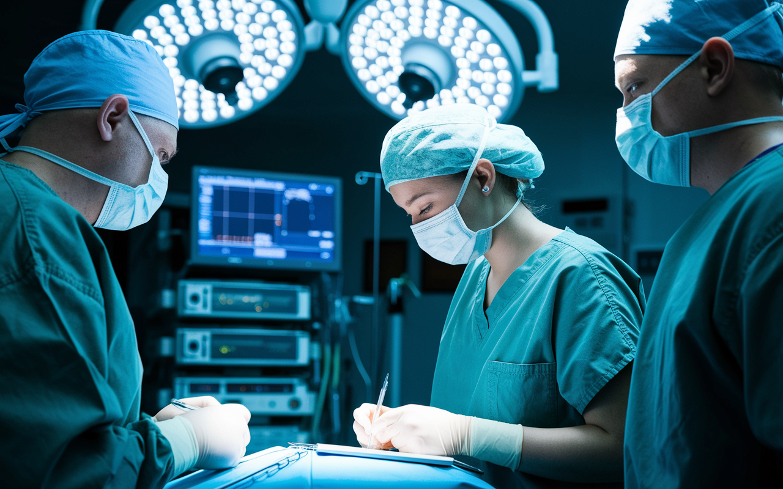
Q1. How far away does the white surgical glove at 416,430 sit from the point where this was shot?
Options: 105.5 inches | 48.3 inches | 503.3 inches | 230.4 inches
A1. 48.3 inches

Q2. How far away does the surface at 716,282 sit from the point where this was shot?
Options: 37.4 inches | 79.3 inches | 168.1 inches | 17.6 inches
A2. 37.4 inches

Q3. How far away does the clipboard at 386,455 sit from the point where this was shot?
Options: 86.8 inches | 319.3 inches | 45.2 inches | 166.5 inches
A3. 45.2 inches

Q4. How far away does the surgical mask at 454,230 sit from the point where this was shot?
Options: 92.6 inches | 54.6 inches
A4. 54.6 inches

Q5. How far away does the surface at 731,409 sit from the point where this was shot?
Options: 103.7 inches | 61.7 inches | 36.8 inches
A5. 36.8 inches

